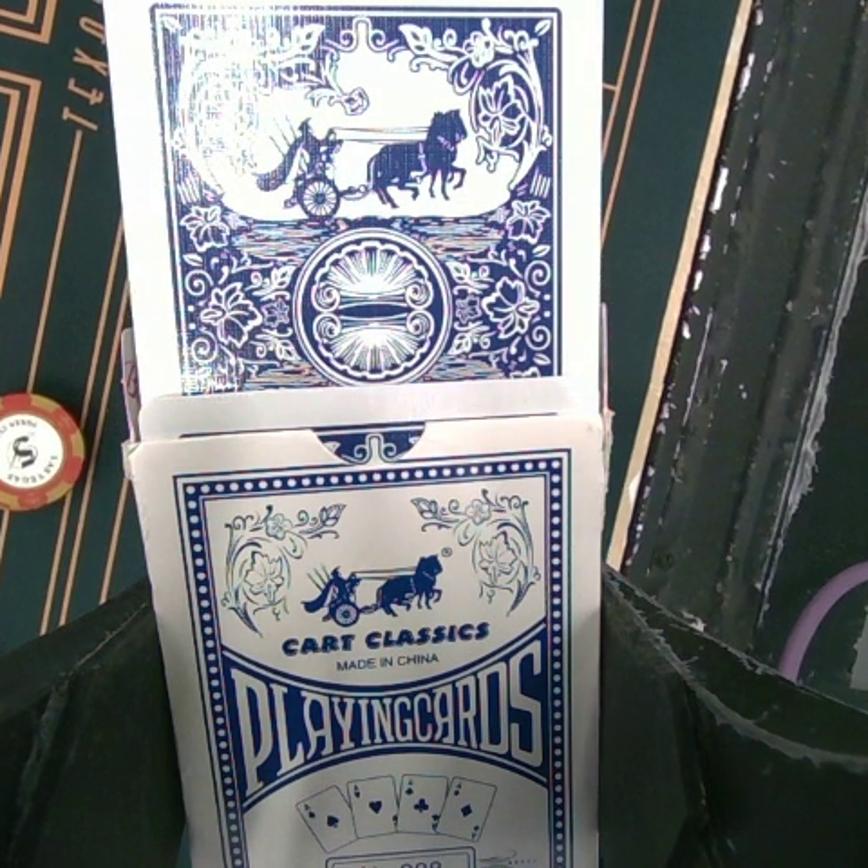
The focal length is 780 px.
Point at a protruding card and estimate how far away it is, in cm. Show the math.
Location: (358, 140)
Edges: (125, 213), (597, 213)
Size in the image = 597 − 125 = 472 px
Actual size ≈ 6.2 cm
Depth = focal length × actual size ÷ size in the image = 780 × 6.2 ÷ 472 = 10.2 cm
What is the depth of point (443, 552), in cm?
10.9
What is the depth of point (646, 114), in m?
0.303
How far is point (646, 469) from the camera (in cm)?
31.6
